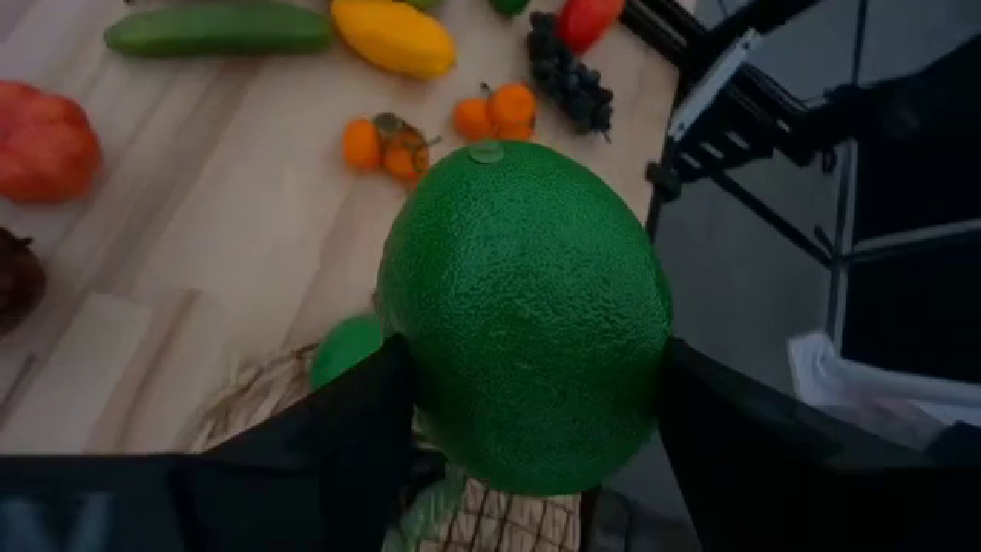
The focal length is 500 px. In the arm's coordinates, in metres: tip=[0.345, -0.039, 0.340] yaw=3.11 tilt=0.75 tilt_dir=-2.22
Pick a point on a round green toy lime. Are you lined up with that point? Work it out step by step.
Round green toy lime: pixel (353, 339)
Where the gripper would land, going straight down: (539, 366)
Error right in the image ~ 0.018 m (as if seen from straight overhead; perspective puts the point's pixel left of the landing spot)
Error up in the image ~ 0.039 m
Image right, in the arm's axes = (cos(yaw), sin(yaw)) = (cos(3.11), sin(3.11)) = (-1.000, 0.032)
Image up, in the arm's axes = (-sin(yaw), cos(yaw)) = (-0.032, -1.000)
Move = error right * image right + error up * image up = 0.018 * (-1.000, 0.032) + 0.039 * (-0.032, -1.000) = (-0.019, -0.038) m
New position = tip + move = (0.345, -0.039) + (-0.019, -0.038) = (0.326, -0.077) m
Distance to move = sqrt((-0.019)**2 + (-0.038)**2) = 0.042 m
Lined up (within 0.02 m)? 0.042 >= 0.02, so no
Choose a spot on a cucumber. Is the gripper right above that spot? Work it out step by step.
Cucumber: pixel (230, 28)
Where the gripper would land, going straight down: (539, 366)
Error right in the image ~ -0.091 m
Error up in the image ~ 0.281 m
Image right, in the arm's axes = (cos(yaw), sin(yaw)) = (cos(3.11), sin(3.11)) = (-1.000, 0.032)
Image up, in the arm's axes = (-sin(yaw), cos(yaw)) = (-0.032, -1.000)
Move = error right * image right + error up * image up = -0.091 * (-1.000, 0.032) + 0.281 * (-0.032, -1.000) = (0.082, -0.284) m
New position = tip + move = (0.345, -0.039) + (0.082, -0.284) = (0.427, -0.323) m
Distance to move = sqrt(0.082**2 + (-0.284)**2) = 0.296 m
Lined up (within 0.02 m)? 0.296 >= 0.02, so no
